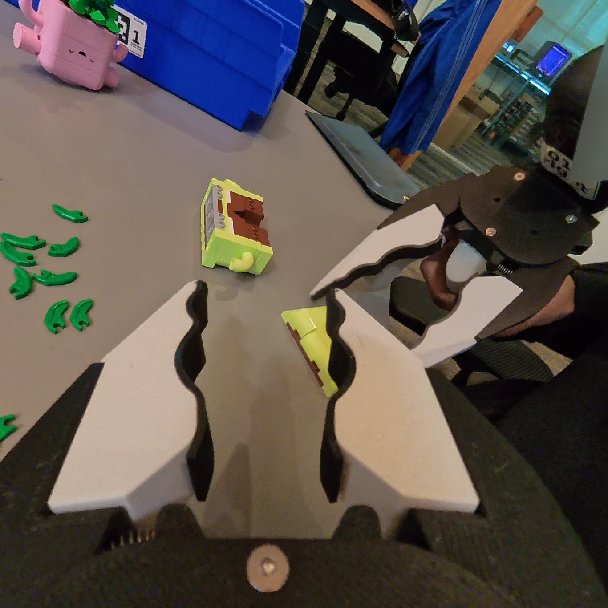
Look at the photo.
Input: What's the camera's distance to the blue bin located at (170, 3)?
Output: 31.8cm
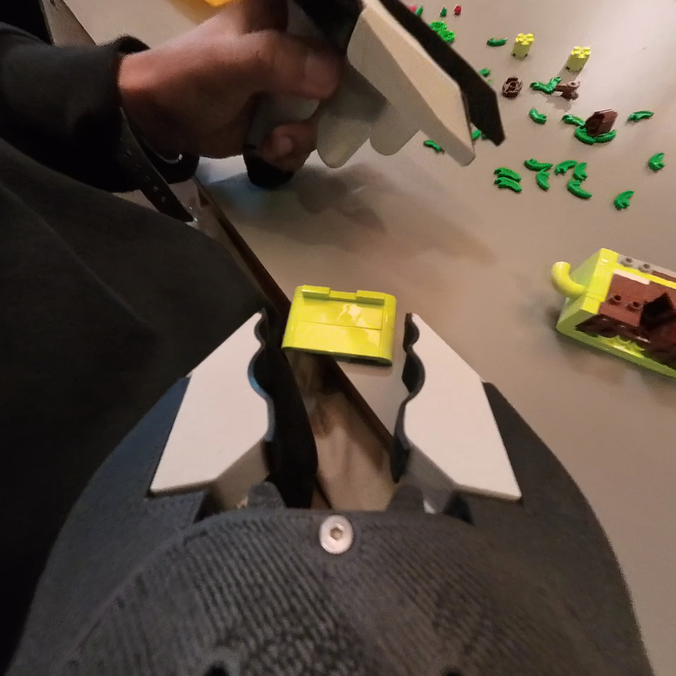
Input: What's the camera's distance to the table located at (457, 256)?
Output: 18.7cm
